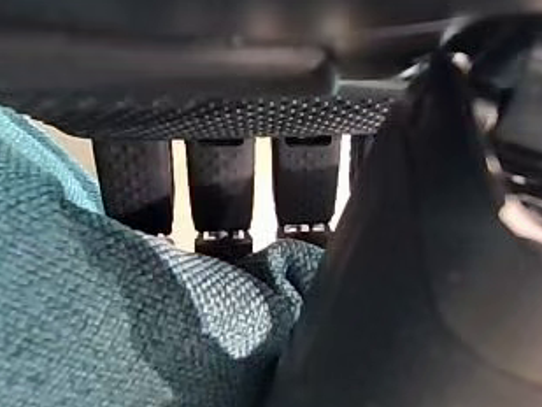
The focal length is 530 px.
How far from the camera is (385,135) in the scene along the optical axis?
73 millimetres

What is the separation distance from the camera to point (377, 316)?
7.0 cm

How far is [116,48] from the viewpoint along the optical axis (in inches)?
2.41

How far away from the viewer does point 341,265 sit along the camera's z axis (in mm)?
77

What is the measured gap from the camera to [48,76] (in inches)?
2.58

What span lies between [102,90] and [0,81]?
0.01 meters

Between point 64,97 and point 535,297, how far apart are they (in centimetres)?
6.3

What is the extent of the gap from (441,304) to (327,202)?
7.1cm

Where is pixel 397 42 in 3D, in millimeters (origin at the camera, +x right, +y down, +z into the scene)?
(14, -18, 61)

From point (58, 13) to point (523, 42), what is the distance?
0.168ft

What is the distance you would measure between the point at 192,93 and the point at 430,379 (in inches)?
1.87

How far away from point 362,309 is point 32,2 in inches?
2.14

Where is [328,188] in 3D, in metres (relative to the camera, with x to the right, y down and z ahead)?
(0.014, -0.004, 0.128)

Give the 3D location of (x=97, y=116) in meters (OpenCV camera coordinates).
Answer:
(-0.028, -0.014, 0.084)

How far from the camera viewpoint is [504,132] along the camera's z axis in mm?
63

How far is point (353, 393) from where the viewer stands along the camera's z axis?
0.246ft

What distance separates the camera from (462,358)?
0.205 feet

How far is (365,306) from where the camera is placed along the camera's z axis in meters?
0.07
